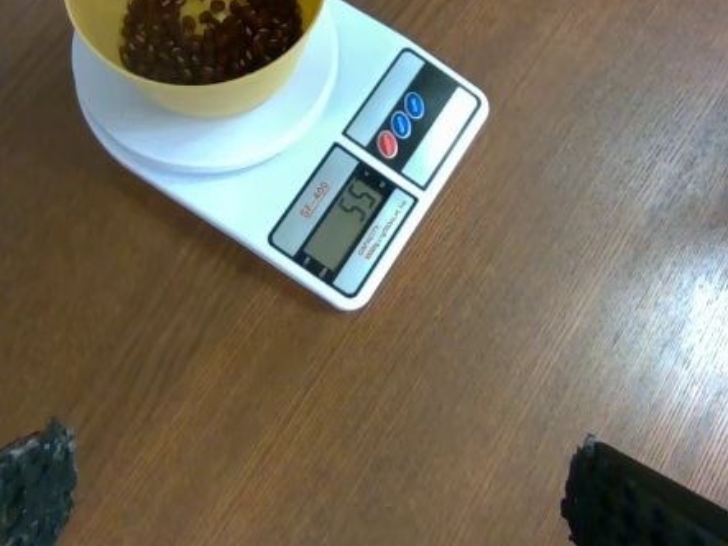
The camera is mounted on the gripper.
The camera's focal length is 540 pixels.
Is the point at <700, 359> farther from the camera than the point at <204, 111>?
yes
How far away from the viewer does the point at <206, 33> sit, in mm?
268 millimetres
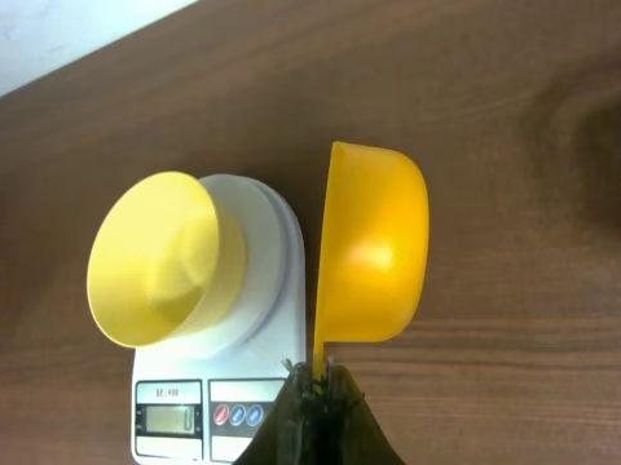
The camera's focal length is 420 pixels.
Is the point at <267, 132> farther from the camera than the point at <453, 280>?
yes
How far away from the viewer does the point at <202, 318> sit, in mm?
266 millimetres
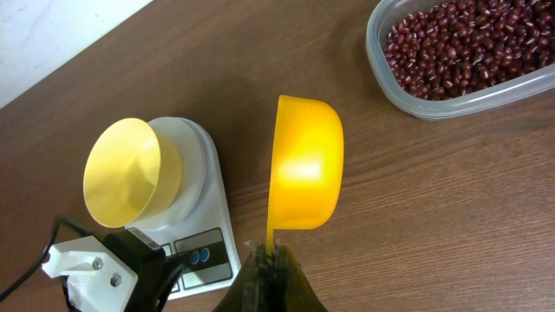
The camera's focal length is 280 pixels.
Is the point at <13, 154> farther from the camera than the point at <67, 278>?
yes
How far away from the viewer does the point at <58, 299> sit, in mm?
422 millimetres
